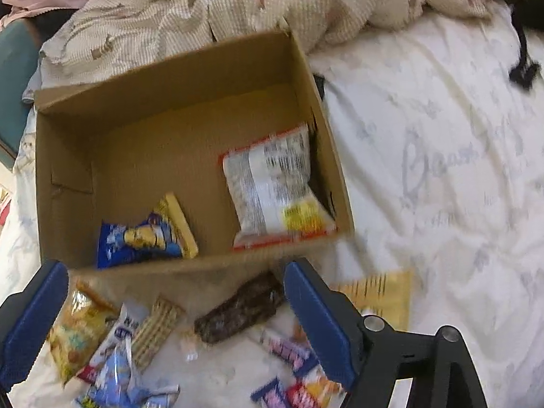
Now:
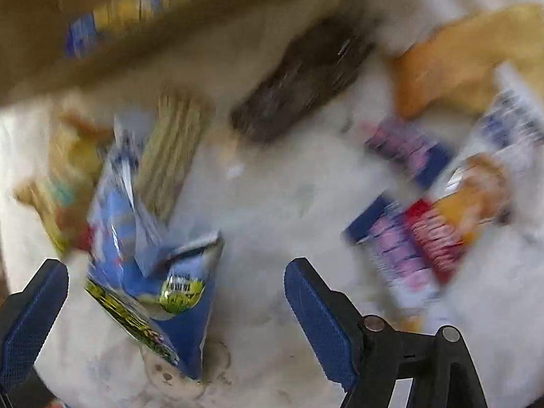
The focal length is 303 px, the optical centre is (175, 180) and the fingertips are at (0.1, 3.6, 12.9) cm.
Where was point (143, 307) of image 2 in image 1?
out of view
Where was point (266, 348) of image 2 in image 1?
out of view
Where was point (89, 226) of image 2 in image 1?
[89, 366]
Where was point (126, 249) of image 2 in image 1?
[122, 386]
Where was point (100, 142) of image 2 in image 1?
[109, 317]
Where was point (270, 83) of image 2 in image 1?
[222, 309]
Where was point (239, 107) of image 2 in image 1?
[201, 320]
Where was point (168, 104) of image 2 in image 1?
[160, 305]
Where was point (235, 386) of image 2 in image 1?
out of view
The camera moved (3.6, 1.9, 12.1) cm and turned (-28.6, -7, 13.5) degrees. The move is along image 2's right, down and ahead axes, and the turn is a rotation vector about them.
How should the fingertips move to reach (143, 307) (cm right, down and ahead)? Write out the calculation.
Match in image 1: out of view, so can't triangulate
Depth by eye: about 14.0 cm
Right of the camera: about -1.6 cm
Down from the camera: about 6.3 cm
Offset = (right, down, depth) - fingertips = (-1.6, 6.3, 14.0) - (0.1, 3.6, 12.9) = (-1.7, 2.7, 1.1) cm
If I closed now, would that point be between the fingertips? no
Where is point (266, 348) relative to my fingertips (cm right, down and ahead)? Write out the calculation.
Match in image 1: out of view, so can't triangulate
Depth by eye: about 14.7 cm
Right of the camera: about 5.1 cm
Down from the camera: about 9.5 cm
Offset = (right, down, depth) - fingertips = (5.1, 9.5, 14.7) - (0.1, 3.6, 12.9) = (5.0, 5.9, 1.8) cm
If I closed now, would that point be between the fingertips? no
